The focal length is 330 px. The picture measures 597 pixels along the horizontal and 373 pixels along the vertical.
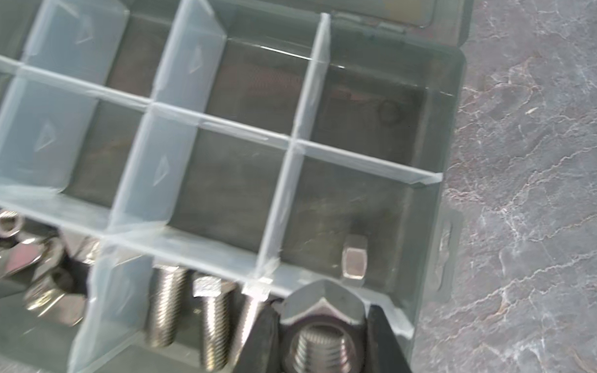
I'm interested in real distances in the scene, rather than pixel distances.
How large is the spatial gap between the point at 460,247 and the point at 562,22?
0.16m

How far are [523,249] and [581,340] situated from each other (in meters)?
0.06

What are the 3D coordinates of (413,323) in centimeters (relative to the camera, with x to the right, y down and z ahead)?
(5.2, 5.6, 15.2)

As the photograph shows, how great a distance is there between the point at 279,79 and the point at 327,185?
0.07 metres

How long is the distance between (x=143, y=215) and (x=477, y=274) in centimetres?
19.4

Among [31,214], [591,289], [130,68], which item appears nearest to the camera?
[31,214]

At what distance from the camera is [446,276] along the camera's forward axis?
199 millimetres

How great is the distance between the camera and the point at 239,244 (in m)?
0.21

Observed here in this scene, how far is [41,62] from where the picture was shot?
0.18 metres

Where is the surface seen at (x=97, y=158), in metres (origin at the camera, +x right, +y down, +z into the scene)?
(-0.131, -0.019, 0.228)

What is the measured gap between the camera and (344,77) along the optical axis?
21.0 centimetres

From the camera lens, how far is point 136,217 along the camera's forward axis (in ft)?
0.60

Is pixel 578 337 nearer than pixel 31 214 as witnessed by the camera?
No

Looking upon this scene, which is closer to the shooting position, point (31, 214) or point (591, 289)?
point (31, 214)

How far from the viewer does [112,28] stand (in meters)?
0.22

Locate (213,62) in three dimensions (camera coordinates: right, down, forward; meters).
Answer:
(-0.055, -0.077, 0.211)

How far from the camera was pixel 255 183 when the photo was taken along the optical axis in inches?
8.45

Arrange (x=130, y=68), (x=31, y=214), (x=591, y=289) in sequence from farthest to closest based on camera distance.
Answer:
(x=130, y=68) > (x=591, y=289) > (x=31, y=214)

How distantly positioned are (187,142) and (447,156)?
0.504 ft

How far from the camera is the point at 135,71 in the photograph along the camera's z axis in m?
0.23

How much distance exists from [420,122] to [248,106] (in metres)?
0.11

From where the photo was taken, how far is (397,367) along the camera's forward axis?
6.6 cm
